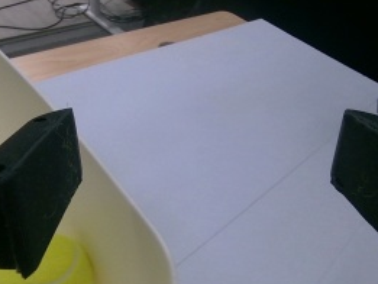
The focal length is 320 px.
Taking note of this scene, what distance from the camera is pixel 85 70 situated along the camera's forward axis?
44.9 cm

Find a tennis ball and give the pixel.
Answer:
(42, 280)

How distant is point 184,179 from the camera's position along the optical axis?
1.101ft

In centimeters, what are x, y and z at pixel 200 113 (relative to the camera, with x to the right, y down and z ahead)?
(1.5, -3.7, 42.3)

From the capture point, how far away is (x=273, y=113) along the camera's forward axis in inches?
18.00

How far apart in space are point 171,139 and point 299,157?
16.3cm

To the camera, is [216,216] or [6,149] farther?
[216,216]

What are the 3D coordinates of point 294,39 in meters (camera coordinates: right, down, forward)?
(0.223, -0.215, 0.670)

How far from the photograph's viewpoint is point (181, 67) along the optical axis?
0.501 m

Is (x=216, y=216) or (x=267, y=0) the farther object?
(x=267, y=0)

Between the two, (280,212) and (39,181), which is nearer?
(39,181)

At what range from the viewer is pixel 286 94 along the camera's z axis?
502 millimetres

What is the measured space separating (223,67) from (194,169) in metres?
0.240

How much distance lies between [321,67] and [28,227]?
0.622 metres

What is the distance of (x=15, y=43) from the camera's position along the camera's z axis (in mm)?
1694

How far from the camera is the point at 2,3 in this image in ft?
6.525

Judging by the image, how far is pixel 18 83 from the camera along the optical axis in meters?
0.182

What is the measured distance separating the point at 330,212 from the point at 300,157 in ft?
0.270
